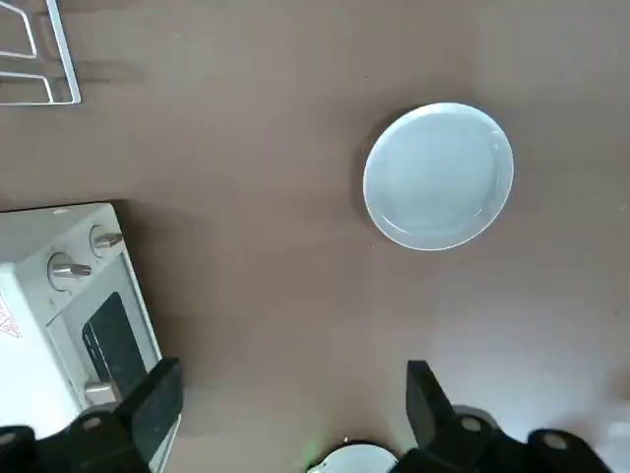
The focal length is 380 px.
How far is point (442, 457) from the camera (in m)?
0.079
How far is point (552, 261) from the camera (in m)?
0.538
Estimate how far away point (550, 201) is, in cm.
50.3
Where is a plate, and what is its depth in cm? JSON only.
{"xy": [438, 174], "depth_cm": 48.2}
